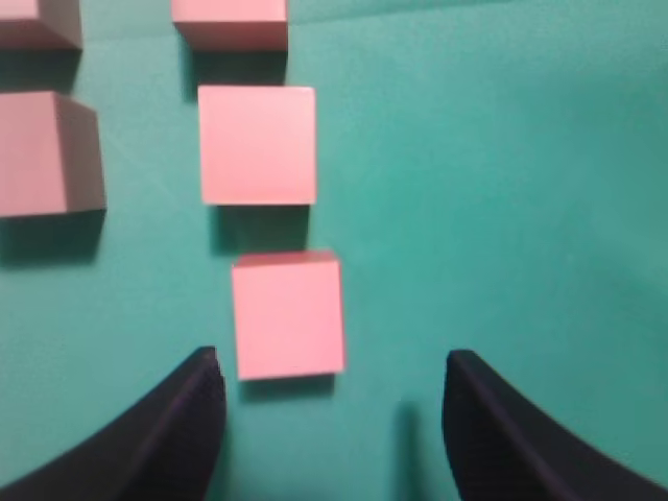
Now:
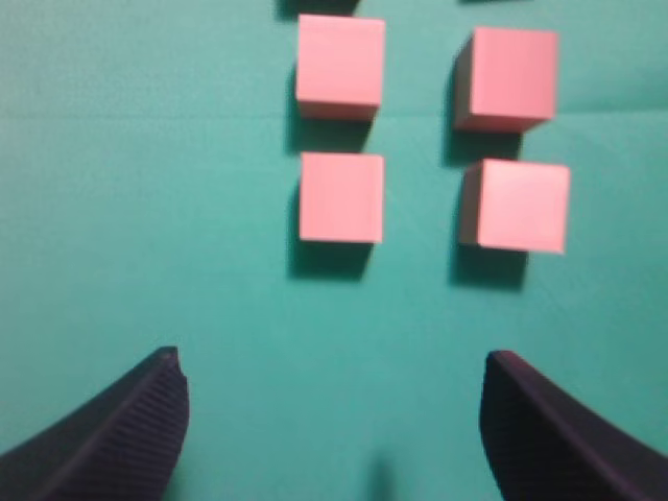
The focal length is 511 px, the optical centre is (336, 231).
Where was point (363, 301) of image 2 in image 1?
[103, 287]
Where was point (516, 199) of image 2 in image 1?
[246, 137]
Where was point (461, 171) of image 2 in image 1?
hidden
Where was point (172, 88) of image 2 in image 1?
out of view
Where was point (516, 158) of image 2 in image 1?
[280, 82]
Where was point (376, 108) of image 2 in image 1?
[39, 22]
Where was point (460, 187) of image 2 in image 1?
hidden
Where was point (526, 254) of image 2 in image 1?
[307, 205]
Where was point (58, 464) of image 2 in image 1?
on the gripper
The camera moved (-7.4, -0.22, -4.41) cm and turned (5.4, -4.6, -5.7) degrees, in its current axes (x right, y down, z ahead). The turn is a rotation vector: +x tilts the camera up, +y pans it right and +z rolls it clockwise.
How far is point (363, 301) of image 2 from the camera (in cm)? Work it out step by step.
In image 1: (103, 287)
Lens distortion: small
With the camera's turn undone = (103, 287) rotated by (-5.4, 4.6, 5.7) degrees = (142, 313)
Shift in x = 142 - 363 = -221 px
Pixels from centre = 142 - 336 = -194 px
Depth = (focal length * move right - pixels from centre * move ahead) / shift = (511 * (-7.4) - (-194) * (-4.41)) / (-221) = (-3781.4 - 855.54) / (-221) = -4636.94 / (-221) = 21.0 cm
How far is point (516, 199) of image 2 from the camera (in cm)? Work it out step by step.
In image 1: (246, 137)
Lens distortion: small
With the camera's turn undone = (246, 137) rotated by (-5.4, 4.6, 5.7) degrees = (296, 181)
Shift in x = 296 - 516 = -220 px
Pixels from centre = 296 - 336 = -40 px
Depth = (focal length * move right - pixels from centre * move ahead) / shift = (511 * (-7.4) - (-40) * (-4.41)) / (-220) = (-3781.4 - 176.4) / (-220) = -3957.8 / (-220) = 18.0 cm
